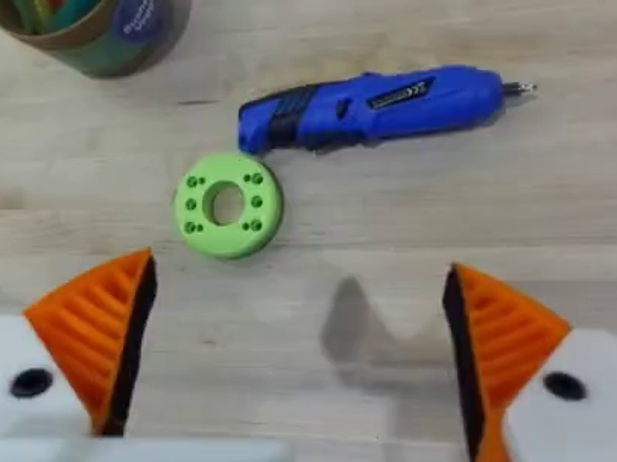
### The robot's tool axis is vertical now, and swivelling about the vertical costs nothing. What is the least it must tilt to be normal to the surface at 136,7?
85°

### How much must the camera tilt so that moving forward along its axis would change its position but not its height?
75°

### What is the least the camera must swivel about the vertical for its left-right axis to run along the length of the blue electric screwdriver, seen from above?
4°

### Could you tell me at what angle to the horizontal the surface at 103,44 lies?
84°

